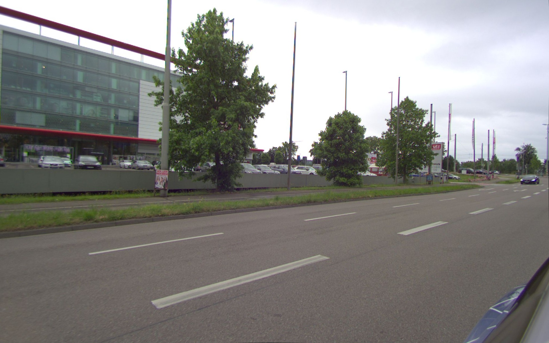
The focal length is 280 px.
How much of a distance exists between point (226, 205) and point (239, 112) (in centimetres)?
566

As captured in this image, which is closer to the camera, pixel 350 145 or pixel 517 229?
pixel 517 229

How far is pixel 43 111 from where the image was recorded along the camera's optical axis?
56811 millimetres

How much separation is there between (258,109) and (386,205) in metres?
7.69

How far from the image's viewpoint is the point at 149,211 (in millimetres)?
8867

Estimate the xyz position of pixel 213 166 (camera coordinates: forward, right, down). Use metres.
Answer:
(17.75, -3.61, -0.10)

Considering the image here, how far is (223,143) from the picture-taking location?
13.7m

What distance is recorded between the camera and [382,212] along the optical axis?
10.9 metres

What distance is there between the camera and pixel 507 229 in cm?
758

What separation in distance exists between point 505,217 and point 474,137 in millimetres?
51389

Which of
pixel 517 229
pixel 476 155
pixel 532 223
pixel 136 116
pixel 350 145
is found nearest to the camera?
pixel 517 229

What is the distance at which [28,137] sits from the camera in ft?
181

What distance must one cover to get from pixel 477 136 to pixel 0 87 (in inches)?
3487

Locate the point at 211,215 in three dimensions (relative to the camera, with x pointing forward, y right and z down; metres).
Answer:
(9.87, -2.06, 1.58)

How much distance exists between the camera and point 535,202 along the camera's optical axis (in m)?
15.5

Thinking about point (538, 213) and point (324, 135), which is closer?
point (538, 213)

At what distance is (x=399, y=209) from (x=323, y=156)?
49.0ft

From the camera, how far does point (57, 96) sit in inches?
2295

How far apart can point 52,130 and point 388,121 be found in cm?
5843

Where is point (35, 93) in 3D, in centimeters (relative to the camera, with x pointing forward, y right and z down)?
(5593, -4649, -1424)

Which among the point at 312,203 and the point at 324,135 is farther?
the point at 324,135

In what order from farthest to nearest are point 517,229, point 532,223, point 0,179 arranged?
point 0,179 > point 532,223 > point 517,229

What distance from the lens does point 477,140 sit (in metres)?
52.3
